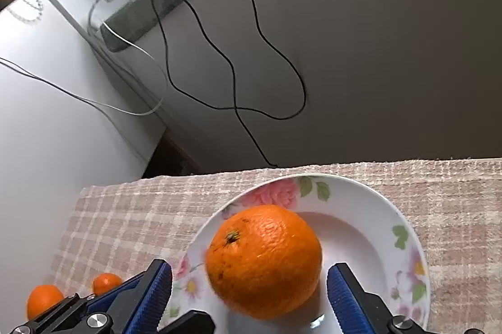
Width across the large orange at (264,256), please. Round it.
7 cm.
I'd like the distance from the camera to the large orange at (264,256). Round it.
15 cm.
